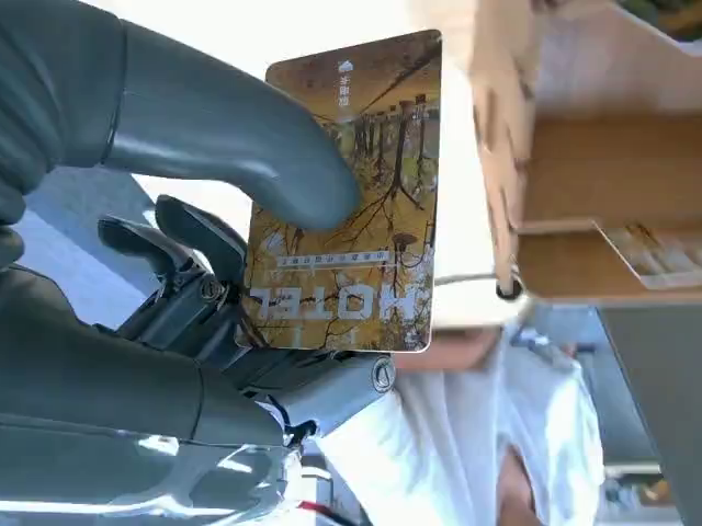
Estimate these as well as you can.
* **the point at (x=525, y=320) depth from viewpoint:** 56.6 centimetres.
* **distance from camera to the point at (x=633, y=467):** 222.8 centimetres.
* **depth difference (the point at (x=476, y=386) farther than the point at (x=616, y=201)):** 44.0 centimetres.
* **the point at (x=544, y=315) distance from lens:** 52.7 centimetres.
* **the point at (x=672, y=130) z-depth:** 20.2 centimetres.
* **measured depth of the point at (x=684, y=76):** 19.8 centimetres.
